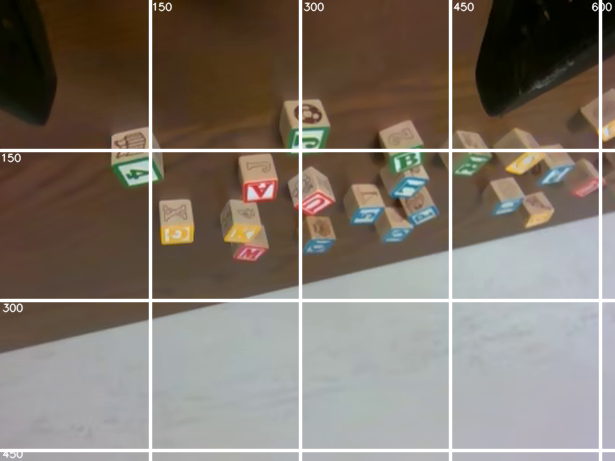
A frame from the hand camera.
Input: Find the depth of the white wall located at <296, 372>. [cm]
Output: 57cm
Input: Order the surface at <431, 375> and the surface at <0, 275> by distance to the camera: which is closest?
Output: The surface at <0, 275>
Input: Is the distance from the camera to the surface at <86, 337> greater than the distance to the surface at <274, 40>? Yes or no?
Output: Yes
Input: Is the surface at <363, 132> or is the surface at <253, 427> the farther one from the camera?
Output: The surface at <253, 427>
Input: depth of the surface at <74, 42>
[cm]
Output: 24cm
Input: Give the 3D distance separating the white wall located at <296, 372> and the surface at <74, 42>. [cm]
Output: 47cm
